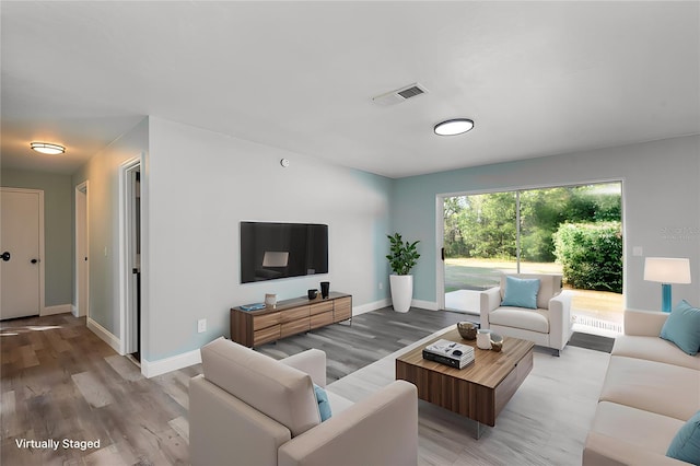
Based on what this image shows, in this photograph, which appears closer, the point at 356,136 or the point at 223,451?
the point at 223,451

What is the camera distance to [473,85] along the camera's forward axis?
244cm

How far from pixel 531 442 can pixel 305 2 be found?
2.92m

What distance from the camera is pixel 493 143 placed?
3957mm

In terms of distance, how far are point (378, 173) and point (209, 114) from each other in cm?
339

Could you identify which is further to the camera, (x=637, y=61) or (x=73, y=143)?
(x=73, y=143)

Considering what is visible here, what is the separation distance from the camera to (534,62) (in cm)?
212

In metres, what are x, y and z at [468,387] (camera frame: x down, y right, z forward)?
(1.02, 0.78, 2.06)

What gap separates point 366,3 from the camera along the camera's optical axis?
158 centimetres

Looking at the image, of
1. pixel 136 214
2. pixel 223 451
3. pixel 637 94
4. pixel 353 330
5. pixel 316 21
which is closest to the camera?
pixel 223 451

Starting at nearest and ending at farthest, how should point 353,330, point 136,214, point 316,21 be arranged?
point 316,21 → point 136,214 → point 353,330

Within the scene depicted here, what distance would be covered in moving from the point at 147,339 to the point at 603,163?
578cm

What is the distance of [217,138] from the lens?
3539mm

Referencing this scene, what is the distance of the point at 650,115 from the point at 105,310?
21.2 ft

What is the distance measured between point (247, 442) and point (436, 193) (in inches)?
201

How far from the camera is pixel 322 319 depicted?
422cm

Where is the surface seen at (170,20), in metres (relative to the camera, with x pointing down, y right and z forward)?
(-1.15, -0.97, 1.69)

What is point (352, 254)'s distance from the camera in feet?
17.6

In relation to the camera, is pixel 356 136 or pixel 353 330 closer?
pixel 356 136

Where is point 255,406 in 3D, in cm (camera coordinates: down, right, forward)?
(75, -41, 135)

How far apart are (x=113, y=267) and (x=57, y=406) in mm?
1650

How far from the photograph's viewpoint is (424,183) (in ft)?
19.3

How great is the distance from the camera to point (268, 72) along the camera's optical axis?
7.38 ft
